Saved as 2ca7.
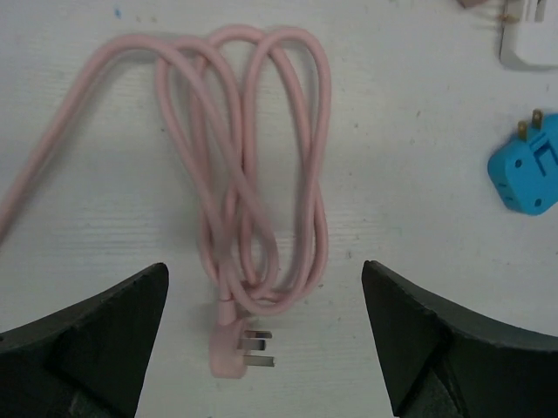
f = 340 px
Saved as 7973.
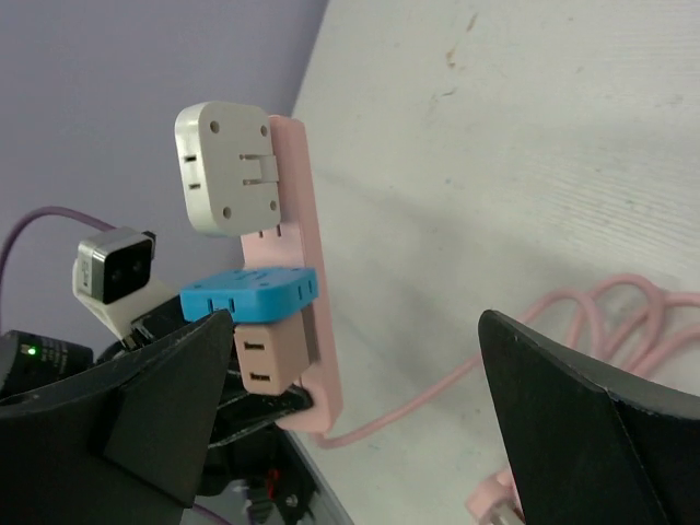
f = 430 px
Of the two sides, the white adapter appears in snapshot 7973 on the left.
